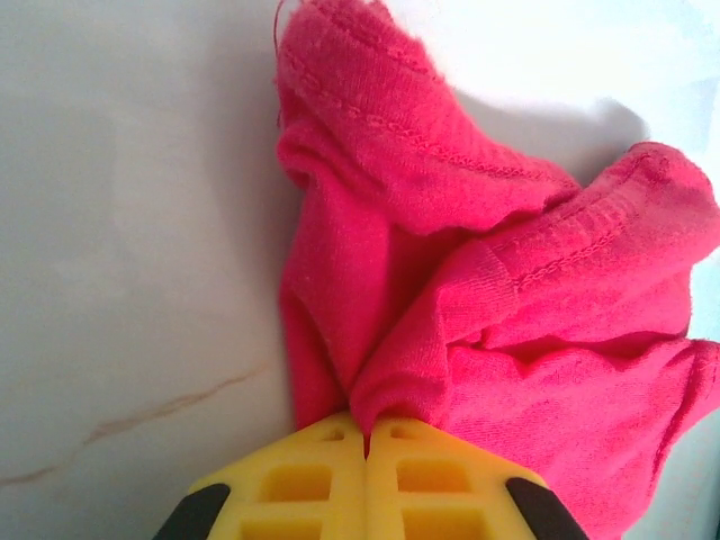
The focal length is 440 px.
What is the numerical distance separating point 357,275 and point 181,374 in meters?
0.03

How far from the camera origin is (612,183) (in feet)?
0.39

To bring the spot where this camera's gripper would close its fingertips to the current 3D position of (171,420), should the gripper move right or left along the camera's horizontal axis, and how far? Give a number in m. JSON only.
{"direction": "left", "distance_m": 0.031}

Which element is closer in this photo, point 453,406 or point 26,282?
point 26,282

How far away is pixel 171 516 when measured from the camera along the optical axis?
2.21 inches

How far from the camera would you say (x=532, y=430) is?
0.354ft

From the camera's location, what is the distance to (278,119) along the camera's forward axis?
0.07m

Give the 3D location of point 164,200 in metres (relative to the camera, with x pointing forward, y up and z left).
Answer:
(0.064, 0.010, 0.028)

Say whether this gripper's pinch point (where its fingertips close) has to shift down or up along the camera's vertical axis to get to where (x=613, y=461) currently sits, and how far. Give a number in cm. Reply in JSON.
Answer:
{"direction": "down", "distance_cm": 2.3}

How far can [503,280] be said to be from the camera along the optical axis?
0.287ft

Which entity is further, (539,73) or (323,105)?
(539,73)

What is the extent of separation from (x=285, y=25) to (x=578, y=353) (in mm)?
98

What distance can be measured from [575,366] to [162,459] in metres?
0.09

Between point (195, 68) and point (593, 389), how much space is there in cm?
11.7

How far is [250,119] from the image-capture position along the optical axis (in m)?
0.07

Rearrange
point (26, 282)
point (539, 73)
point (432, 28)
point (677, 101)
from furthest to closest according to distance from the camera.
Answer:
point (677, 101) > point (539, 73) > point (432, 28) > point (26, 282)

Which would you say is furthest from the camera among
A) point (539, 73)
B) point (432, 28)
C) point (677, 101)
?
point (677, 101)

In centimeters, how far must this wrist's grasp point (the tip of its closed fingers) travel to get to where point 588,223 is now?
7.1

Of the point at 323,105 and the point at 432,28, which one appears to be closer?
the point at 323,105

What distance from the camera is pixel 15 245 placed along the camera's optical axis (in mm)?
54

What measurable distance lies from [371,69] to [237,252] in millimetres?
36

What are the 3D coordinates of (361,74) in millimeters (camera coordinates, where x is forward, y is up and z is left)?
(67, 30, 0)

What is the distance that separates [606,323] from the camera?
11.7cm

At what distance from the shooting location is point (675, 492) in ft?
0.90

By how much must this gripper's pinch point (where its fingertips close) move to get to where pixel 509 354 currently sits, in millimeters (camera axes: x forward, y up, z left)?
(7, 15, -32)

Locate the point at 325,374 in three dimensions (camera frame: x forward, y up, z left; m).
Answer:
(0.080, -0.019, 0.006)
